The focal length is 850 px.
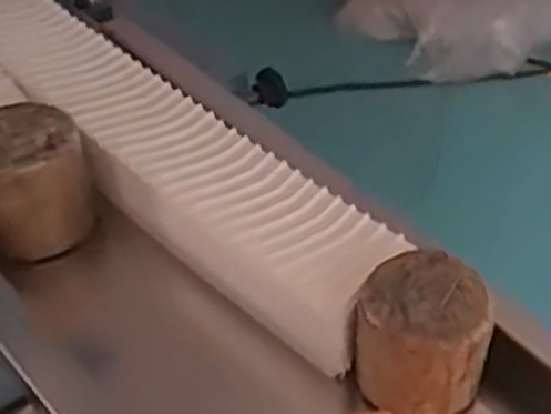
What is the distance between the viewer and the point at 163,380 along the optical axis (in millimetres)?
869

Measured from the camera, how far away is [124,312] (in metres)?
0.827

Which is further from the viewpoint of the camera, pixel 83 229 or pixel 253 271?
pixel 83 229

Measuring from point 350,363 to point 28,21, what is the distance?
522 mm

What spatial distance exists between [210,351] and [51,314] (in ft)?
0.497

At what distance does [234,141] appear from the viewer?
0.760 metres

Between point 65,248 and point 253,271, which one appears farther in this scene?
point 65,248

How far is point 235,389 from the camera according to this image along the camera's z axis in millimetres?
874

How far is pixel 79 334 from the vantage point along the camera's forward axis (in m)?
0.840

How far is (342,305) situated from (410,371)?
0.071 metres

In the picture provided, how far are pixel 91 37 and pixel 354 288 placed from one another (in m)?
0.431

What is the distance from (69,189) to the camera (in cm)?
74.6

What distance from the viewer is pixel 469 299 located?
22.44 inches

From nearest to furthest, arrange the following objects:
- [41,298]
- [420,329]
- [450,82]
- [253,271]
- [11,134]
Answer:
[420,329], [253,271], [11,134], [41,298], [450,82]

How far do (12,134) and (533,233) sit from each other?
2.130m

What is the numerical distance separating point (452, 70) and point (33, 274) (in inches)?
84.55

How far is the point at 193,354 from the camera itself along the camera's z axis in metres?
0.856

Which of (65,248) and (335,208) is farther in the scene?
(65,248)

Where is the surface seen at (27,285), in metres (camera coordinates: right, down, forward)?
(-0.221, 0.073, 0.802)

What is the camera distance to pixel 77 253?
781mm

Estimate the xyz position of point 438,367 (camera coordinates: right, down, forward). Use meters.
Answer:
(0.109, 0.108, 0.558)

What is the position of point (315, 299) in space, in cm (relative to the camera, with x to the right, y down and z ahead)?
(2.9, 6.7, 61.5)

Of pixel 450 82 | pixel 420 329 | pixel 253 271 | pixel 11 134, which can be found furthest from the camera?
pixel 450 82
